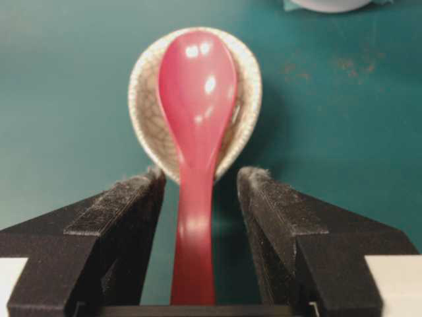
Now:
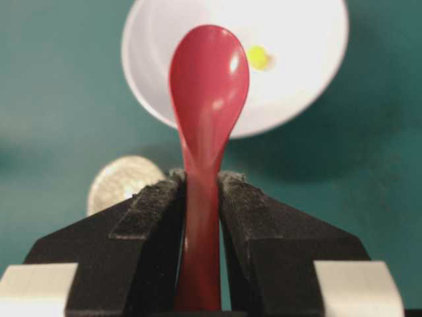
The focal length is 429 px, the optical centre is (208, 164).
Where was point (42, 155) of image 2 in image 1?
[51, 56]
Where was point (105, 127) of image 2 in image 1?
[144, 26]
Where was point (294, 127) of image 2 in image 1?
[406, 25]
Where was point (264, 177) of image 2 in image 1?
[376, 75]
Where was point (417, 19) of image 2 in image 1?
out of view
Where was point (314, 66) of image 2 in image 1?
out of view
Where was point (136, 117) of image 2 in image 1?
[188, 16]
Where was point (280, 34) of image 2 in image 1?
out of view
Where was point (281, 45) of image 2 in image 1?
out of view
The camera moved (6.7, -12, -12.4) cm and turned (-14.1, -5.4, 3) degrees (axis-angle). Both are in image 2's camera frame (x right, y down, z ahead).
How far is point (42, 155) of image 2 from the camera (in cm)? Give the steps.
Match in image 1: (51, 56)
Lens distortion: small
With the camera's turn undone = (51, 56) rotated by (14.1, 5.4, -3) degrees = (74, -52)
Shift in y = -52 − 155 = -207 px
Pixels from centre = -52 − 164 = -216 px
Depth = (focal length × move down − pixels from centre × move ahead) ÷ shift = (429 × (-12) − (-216) × (-12.4)) ÷ (-207) = (-5148 − 2678.4) ÷ (-207) = -7826.4 ÷ (-207) = 37.8 cm
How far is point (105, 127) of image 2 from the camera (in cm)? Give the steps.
Match in image 1: (144, 26)
Lens distortion: small
With the camera's turn undone = (144, 26) rotated by (14.1, 5.4, -3) degrees = (169, -98)
Shift in y = -98 − 127 = -225 px
Pixels from centre = -98 − 164 = -262 px
Depth = (focal length × move down − pixels from centre × move ahead) ÷ shift = (429 × (-12) − (-262) × (-12.4)) ÷ (-225) = (-5148 − 3248.8) ÷ (-225) = -8396.8 ÷ (-225) = 37.3 cm
